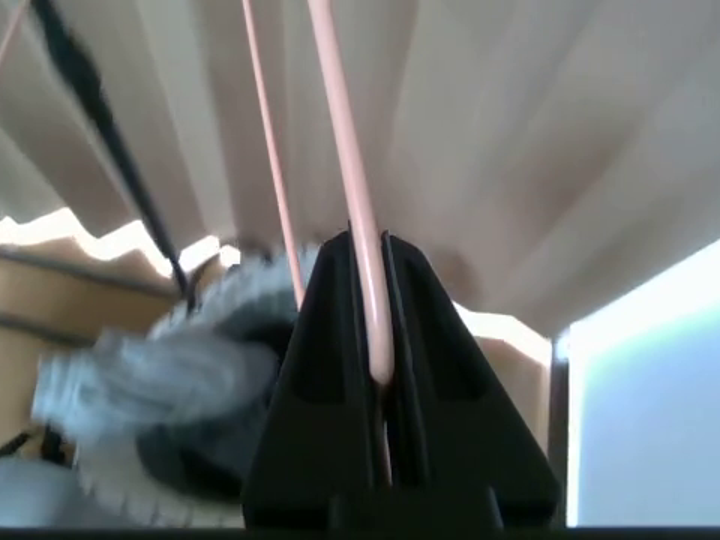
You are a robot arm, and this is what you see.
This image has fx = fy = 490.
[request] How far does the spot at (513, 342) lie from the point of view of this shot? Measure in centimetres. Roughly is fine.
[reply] Roughly 121 cm.
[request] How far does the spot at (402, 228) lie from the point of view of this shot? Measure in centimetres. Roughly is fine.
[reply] Roughly 89 cm.
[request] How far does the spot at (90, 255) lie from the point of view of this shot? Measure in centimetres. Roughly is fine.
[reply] Roughly 116 cm.
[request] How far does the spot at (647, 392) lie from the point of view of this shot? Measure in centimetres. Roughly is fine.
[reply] Roughly 86 cm.
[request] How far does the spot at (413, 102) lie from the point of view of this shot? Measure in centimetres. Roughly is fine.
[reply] Roughly 61 cm.
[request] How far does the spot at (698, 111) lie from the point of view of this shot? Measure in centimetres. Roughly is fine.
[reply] Roughly 56 cm.
